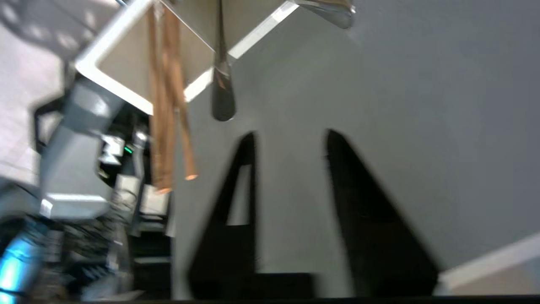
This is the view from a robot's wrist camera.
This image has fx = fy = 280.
Operator: I'm trying to figure out if the spot at pixel (x=87, y=289) or the spot at pixel (x=21, y=25) is closer to the camera. Which?
Robot: spot at pixel (x=21, y=25)
Operator: how far apart the spot at pixel (x=87, y=289) and the spot at pixel (x=93, y=286)
(Unit: centimetres)
Robot: 2.2
Operator: Along the viewing direction, how far away is the spot at pixel (x=93, y=286)? (Unit: centimetres)
Robot: 129.0
